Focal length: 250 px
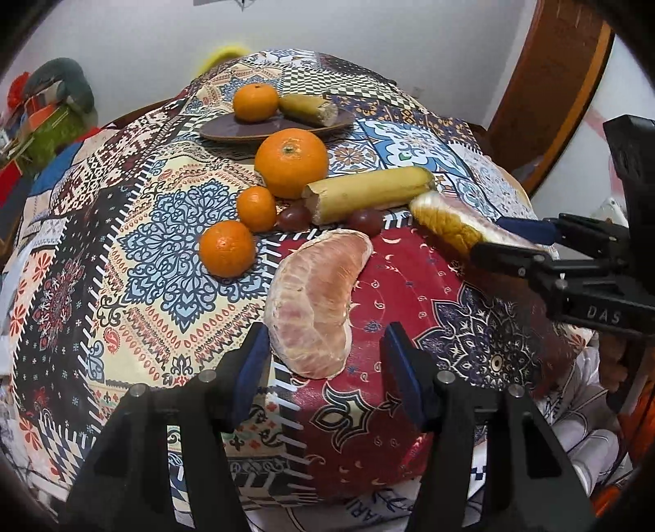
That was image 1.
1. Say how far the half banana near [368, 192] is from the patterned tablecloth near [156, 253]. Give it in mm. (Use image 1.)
163
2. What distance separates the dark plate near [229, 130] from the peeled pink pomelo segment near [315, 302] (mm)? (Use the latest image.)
254
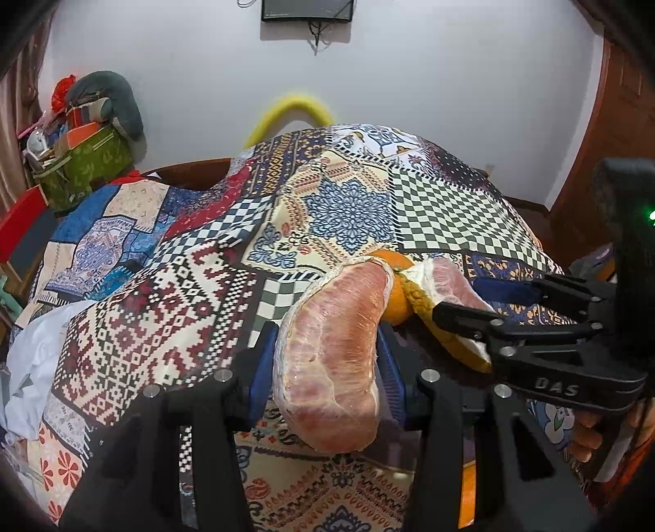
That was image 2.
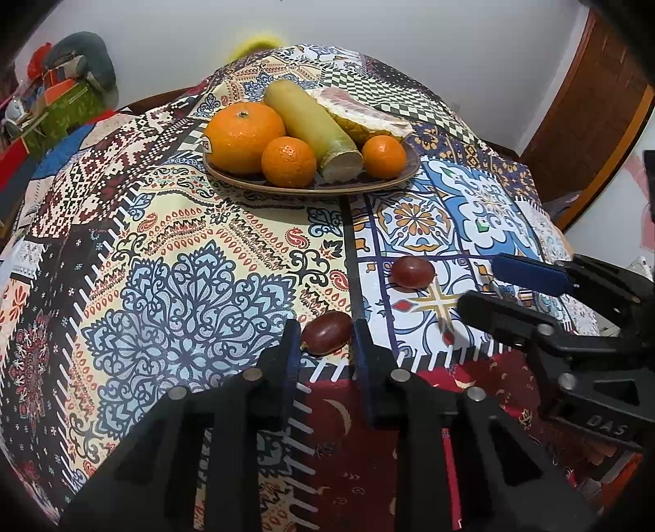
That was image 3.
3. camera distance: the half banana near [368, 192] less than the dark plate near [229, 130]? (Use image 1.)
Yes.
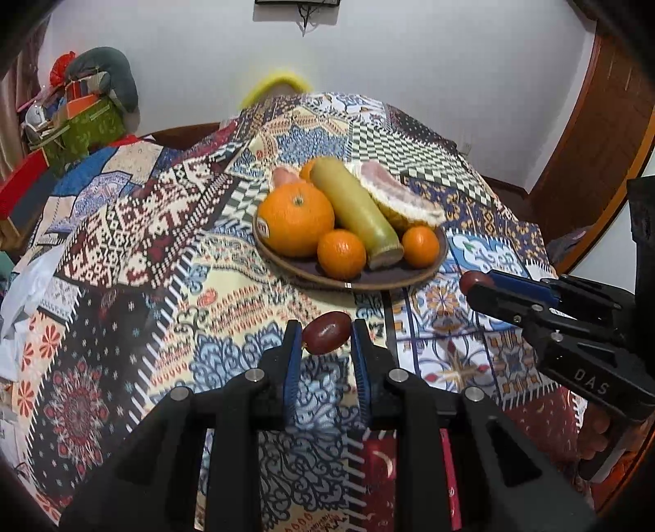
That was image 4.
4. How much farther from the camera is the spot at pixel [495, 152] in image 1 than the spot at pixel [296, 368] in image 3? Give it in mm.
1523
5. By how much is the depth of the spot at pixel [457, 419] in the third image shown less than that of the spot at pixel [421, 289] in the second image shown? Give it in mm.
110
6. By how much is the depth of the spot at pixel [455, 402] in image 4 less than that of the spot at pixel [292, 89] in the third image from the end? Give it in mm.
925
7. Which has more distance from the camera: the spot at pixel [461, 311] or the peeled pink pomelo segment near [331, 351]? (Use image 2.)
spot at pixel [461, 311]
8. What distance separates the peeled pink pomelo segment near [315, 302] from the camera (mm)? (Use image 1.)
126
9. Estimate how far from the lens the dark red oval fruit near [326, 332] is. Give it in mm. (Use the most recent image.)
116
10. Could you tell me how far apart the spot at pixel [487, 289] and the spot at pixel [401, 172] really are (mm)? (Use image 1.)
112
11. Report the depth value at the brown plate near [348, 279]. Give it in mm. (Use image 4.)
186
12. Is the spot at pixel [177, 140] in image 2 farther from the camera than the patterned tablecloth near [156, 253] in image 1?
Yes.
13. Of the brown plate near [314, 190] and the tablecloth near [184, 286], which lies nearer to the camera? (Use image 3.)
tablecloth
